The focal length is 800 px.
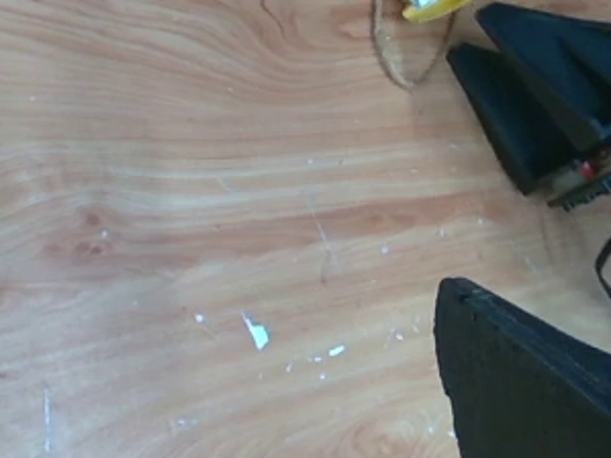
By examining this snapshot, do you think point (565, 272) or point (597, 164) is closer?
point (597, 164)

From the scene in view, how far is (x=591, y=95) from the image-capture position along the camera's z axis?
37.0 cm

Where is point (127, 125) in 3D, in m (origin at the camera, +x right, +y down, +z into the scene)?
(-0.069, -0.040, 0.303)

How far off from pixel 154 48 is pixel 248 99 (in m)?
0.048

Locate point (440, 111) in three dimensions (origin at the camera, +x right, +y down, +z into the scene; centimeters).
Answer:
(6.7, -6.0, 41.3)

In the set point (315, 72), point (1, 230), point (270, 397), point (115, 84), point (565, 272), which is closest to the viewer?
point (1, 230)

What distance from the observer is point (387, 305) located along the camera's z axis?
0.376 m

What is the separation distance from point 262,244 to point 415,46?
142 mm

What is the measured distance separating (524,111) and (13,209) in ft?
0.865

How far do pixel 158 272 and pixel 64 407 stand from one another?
0.061m

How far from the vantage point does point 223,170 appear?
329 mm

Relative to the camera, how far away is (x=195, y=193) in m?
0.319

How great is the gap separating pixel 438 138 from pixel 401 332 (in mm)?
100

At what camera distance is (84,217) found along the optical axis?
0.947ft

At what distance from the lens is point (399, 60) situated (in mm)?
399

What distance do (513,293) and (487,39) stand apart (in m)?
0.136

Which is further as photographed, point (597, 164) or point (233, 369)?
point (597, 164)

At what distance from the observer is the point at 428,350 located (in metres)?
0.389

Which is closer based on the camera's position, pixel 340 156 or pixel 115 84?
pixel 115 84

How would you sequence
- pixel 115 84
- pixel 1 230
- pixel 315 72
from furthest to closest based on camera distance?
pixel 315 72, pixel 115 84, pixel 1 230

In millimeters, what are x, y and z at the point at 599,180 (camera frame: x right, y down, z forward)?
(131, -22, 376)

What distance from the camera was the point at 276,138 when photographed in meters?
0.347

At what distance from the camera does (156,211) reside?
307 mm
